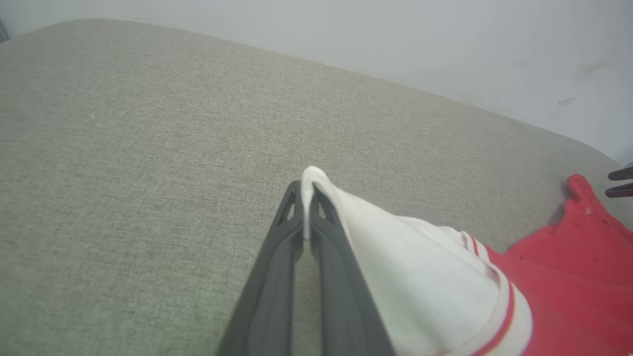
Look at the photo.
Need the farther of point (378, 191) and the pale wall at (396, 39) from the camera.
the pale wall at (396, 39)
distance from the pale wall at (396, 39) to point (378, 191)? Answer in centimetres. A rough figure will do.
48 centimetres
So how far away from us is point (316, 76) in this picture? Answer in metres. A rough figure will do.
0.33 metres
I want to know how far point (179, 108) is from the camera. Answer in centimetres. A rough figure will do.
22 centimetres
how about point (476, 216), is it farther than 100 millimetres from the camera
yep
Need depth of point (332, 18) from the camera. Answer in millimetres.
512 millimetres
